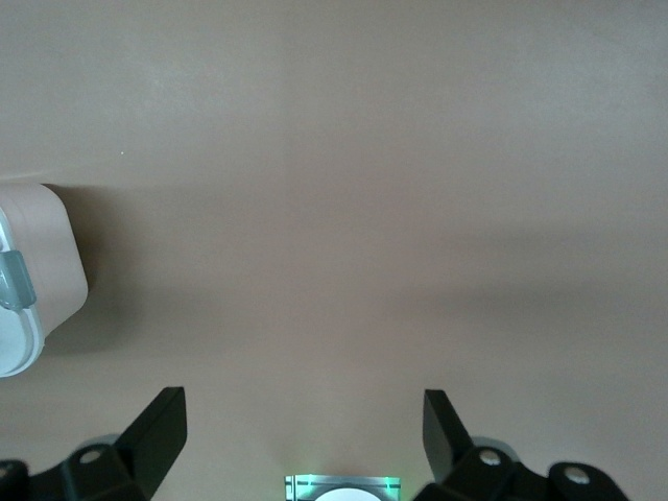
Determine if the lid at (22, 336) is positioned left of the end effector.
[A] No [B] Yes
B
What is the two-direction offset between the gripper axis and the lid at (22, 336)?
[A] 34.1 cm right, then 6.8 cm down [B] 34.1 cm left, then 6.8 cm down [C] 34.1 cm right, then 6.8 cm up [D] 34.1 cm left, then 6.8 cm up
B
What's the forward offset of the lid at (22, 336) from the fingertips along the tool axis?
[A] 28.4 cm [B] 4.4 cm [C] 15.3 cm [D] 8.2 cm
A
